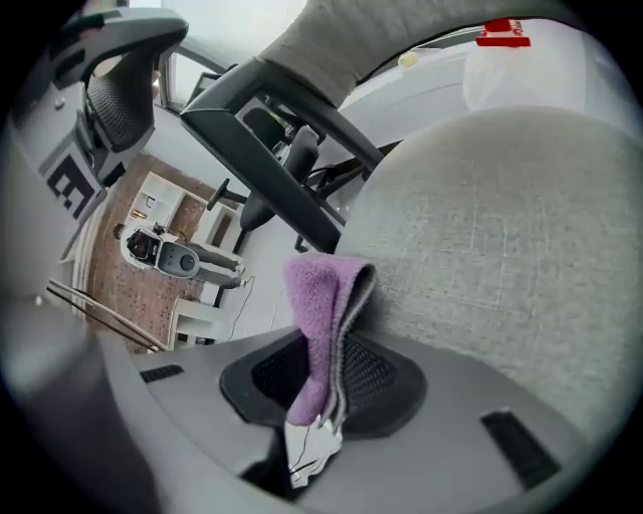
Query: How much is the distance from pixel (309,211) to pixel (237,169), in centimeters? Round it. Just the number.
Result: 8
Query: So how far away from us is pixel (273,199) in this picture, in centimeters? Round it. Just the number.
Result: 13
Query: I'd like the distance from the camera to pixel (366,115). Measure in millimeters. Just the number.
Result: 605
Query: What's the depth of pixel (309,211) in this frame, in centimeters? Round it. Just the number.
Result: 15
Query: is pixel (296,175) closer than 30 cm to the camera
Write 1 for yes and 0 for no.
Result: 0
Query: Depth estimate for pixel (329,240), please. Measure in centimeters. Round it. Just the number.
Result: 17
